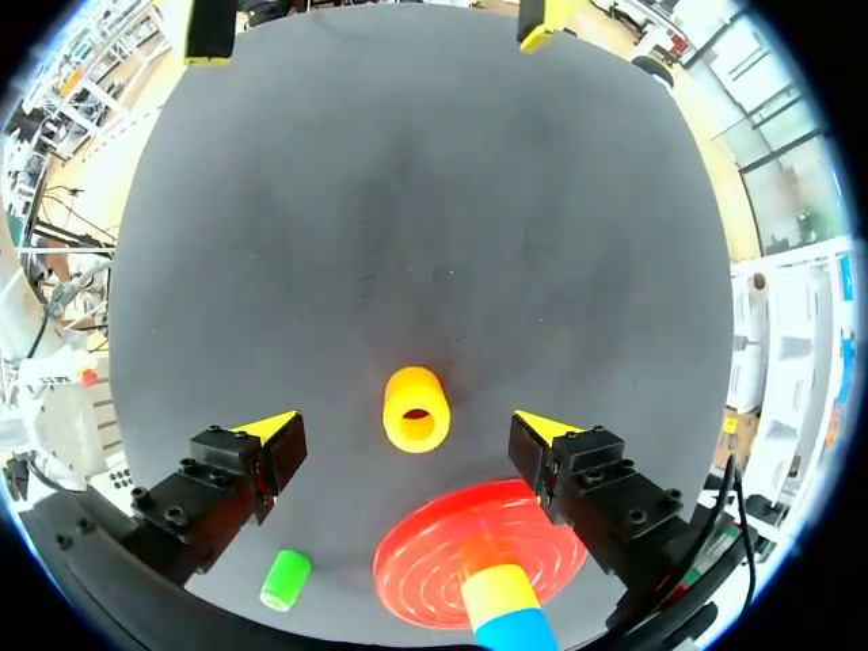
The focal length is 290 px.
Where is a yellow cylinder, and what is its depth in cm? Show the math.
Position in the image: (414, 400)
Endpoints: (384, 409), (449, 409)
Apparent size = 449 − 384 = 65 px
Actual size ≈ 2.5 cm
Depth = focal length × actual size / apparent size = 290 × 2.5 / 65 = 11.2 cm
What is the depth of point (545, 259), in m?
0.160
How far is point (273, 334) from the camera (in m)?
0.156
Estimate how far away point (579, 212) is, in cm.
16.1
